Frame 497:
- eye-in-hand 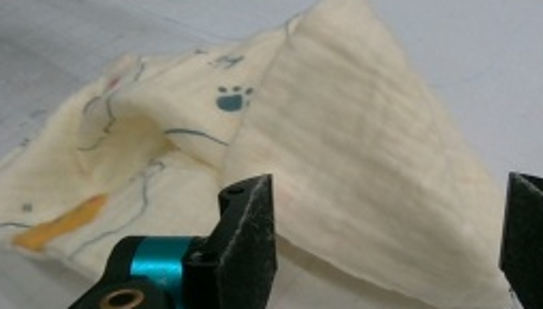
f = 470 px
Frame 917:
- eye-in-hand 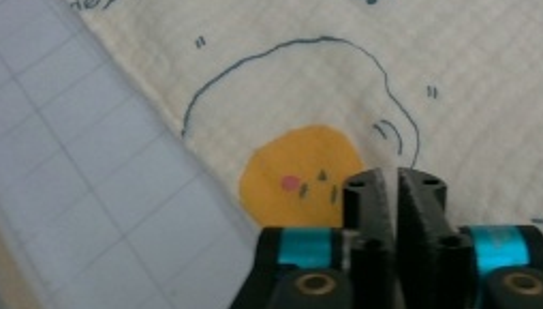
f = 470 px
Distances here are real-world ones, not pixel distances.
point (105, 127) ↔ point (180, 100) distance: 24 mm
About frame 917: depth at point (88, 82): 162 mm
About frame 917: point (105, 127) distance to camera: 150 mm
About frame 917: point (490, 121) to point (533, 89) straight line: 16 mm
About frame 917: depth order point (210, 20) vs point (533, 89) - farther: point (210, 20)
